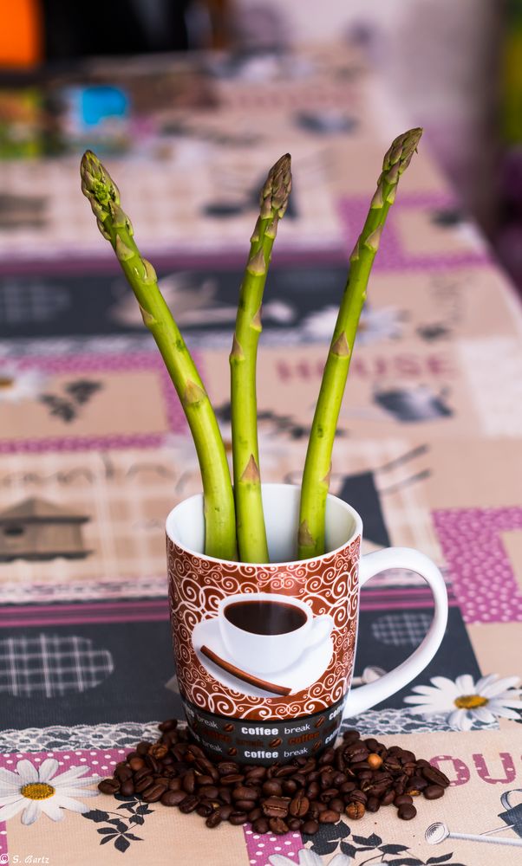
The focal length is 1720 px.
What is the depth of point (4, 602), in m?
0.870
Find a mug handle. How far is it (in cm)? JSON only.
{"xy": [427, 643], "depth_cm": 74.2}
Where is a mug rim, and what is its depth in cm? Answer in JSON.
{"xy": [269, 565], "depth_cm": 68.6}
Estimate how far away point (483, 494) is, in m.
0.971
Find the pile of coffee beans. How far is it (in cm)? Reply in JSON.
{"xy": [277, 785], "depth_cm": 70.0}
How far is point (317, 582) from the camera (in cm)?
69.5
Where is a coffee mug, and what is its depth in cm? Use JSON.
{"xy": [278, 632], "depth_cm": 69.7}
